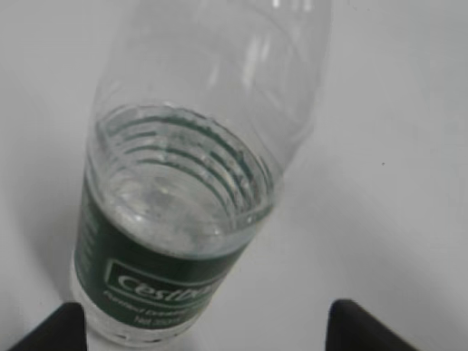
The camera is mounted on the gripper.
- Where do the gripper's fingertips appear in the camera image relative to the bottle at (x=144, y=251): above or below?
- The gripper's fingertips appear below the bottle at (x=144, y=251) in the camera image.
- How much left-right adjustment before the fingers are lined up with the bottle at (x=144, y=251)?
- 1.6 centimeters left, roughly.
